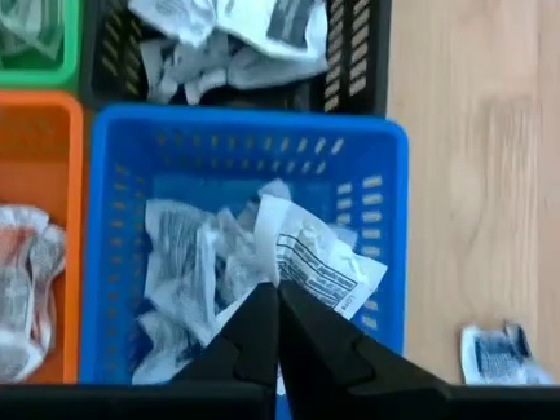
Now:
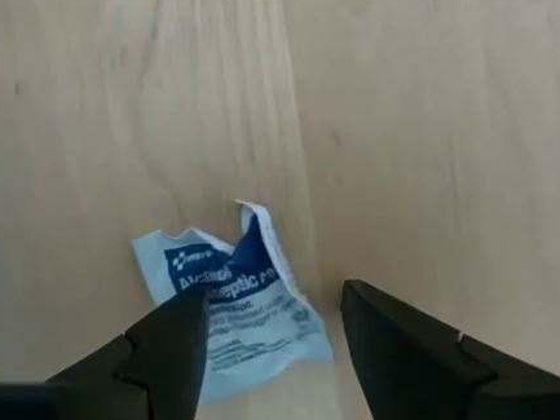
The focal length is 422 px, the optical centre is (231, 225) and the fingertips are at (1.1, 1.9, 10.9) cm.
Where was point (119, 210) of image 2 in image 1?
[445, 312]
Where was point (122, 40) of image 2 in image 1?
[459, 233]
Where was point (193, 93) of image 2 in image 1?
[489, 264]
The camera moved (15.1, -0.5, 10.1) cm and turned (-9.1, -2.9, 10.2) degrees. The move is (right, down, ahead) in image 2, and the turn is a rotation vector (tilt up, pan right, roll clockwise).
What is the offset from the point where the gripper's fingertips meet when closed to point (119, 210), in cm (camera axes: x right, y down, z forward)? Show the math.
In image 1: (445, 312)
Lens distortion: small
Without the rotation = (445, 312) rotated by (9.1, 2.9, -10.2) degrees = (476, 204)
Parallax in x = 476 - 119 = 357 px
Pixels from centre = 476 - 231 = 245 px
Depth = (focal length · move right - pixels from centre · move ahead) / parallax = (422 · 15.1 - 245 · 10.1) / 357 = (6372.2 - 2474.5) / 357 = 3897.7 / 357 = 10.9 cm
Right of the camera = (x - centre x) · depth / focal length = (119 - 231) · 10.9 / 422 = -2.9 cm
Down from the camera = (y - centre y) · depth / focal length = (210 - 225) · 10.9 / 422 = -0.4 cm
Offset = (right, down, depth) - fingertips = (-2.9, -0.4, 10.9) - (1.1, 1.9, 10.9) = (-4.0, -2.3, 0.0) cm
Between the fingers? no
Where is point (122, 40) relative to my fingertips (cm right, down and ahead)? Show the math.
In image 1: (459, 233)
Lens distortion: small
Without the rotation = (459, 233) rotated by (9.1, 2.9, -10.2) degrees = (483, 120)
Parallax in x = 483 - 122 = 361 px
Pixels from centre = 483 - 231 = 252 px
Depth = (focal length · move right - pixels from centre · move ahead) / parallax = (422 · 15.1 - 252 · 10.1) / 361 = (6372.2 - 2545.2) / 361 = 3827 / 361 = 10.6 cm
Right of the camera = (x - centre x) · depth / focal length = (122 - 231) · 10.6 / 422 = -2.7 cm
Down from the camera = (y - centre y) · depth / focal length = (40 - 225) · 10.6 / 422 = -4.6 cm
Offset = (right, down, depth) - fingertips = (-2.7, -4.6, 10.6) - (1.1, 1.9, 10.9) = (-3.8, -6.5, -0.3) cm
Between the fingers? no
